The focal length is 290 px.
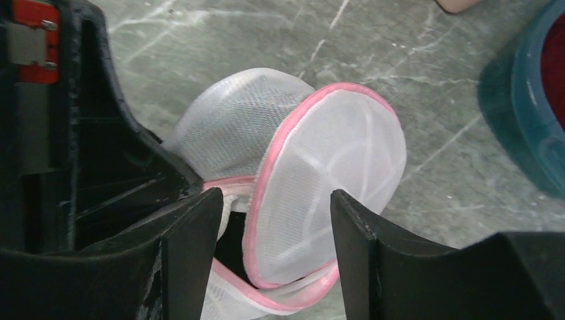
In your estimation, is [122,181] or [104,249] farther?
[122,181]

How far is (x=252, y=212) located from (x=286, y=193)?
0.79 inches

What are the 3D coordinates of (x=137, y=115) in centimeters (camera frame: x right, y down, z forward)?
(-13.6, -3.9, 26.1)

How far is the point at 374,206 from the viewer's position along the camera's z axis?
19.1 cm

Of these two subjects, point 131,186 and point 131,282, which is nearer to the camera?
point 131,282

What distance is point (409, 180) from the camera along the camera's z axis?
0.31 m

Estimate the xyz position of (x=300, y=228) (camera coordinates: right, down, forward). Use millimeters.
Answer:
(7, 39, 162)

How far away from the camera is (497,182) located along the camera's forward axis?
0.33 metres

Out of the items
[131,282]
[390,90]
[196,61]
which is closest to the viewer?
[131,282]

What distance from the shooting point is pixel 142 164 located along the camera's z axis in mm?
137

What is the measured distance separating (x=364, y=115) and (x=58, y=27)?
14.3cm

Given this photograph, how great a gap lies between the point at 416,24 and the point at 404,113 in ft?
0.34

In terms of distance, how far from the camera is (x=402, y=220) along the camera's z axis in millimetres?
307

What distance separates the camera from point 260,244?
14.9cm

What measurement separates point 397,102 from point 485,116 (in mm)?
114

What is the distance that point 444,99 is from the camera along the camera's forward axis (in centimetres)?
32.4

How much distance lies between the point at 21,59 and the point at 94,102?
0.093 feet

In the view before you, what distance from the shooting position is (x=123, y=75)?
0.26 metres

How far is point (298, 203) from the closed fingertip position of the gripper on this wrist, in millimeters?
14

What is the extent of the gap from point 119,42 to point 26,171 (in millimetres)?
222

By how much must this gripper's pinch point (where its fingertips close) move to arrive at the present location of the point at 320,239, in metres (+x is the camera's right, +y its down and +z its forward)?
(0.026, 0.029, 0.024)

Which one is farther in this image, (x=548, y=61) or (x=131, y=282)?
(x=548, y=61)

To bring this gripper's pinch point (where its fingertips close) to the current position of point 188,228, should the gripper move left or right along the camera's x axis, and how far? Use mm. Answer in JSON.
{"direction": "left", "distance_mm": 28}

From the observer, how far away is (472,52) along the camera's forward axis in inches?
13.18

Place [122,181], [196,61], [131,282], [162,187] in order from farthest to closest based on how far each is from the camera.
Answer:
[196,61]
[162,187]
[122,181]
[131,282]

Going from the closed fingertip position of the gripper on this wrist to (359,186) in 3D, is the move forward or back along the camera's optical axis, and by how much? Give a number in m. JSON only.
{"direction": "forward", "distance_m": 0.029}

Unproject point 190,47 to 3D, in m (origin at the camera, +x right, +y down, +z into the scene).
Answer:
(-0.092, -0.106, 0.272)
